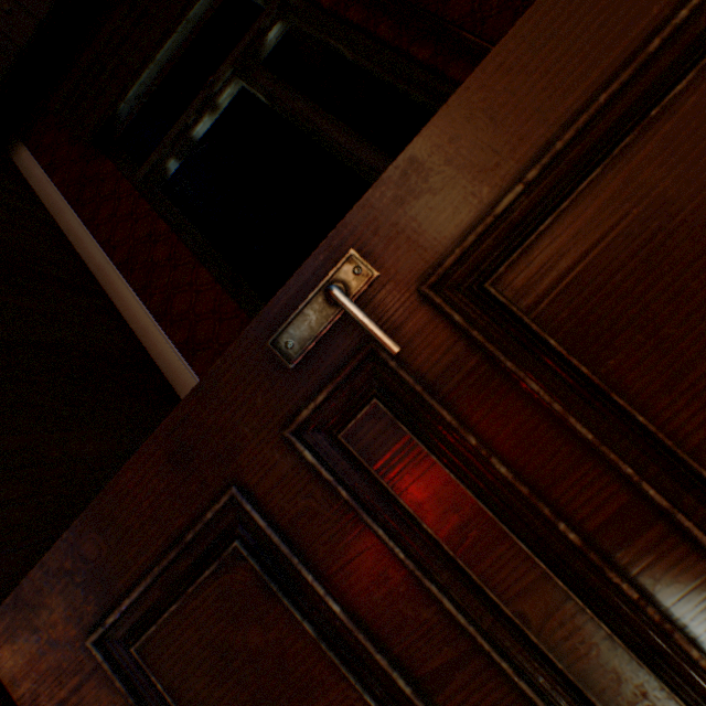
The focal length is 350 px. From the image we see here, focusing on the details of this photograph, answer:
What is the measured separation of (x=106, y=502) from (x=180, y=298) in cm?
174

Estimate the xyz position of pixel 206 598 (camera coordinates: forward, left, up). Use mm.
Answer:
(681, 282, -474)

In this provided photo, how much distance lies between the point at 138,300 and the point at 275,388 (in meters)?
2.14

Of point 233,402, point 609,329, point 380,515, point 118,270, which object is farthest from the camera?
point 118,270

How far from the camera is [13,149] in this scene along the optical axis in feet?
10.0

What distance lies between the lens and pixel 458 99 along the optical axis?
2.04 feet

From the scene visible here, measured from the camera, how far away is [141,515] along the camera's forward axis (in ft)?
2.37

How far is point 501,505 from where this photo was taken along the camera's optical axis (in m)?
0.60

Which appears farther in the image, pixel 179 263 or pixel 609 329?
pixel 179 263

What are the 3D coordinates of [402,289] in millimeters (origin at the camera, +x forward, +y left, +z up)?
(633, -88, 114)

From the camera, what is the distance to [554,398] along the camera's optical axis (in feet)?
1.91

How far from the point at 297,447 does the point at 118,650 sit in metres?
0.59

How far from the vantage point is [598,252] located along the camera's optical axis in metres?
0.57

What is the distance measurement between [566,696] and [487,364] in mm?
550

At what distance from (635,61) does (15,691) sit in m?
1.70

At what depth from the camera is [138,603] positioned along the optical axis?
0.72m

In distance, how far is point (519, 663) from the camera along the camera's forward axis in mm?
583

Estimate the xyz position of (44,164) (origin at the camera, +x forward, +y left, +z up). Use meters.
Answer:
(2.90, 2.53, 1.55)

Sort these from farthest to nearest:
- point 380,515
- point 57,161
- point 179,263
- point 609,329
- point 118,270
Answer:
1. point 57,161
2. point 118,270
3. point 179,263
4. point 380,515
5. point 609,329

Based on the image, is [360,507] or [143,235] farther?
[143,235]

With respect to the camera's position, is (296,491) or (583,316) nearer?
(583,316)

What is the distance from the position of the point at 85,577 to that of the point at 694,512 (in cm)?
113

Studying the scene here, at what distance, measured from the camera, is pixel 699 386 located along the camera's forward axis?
536mm
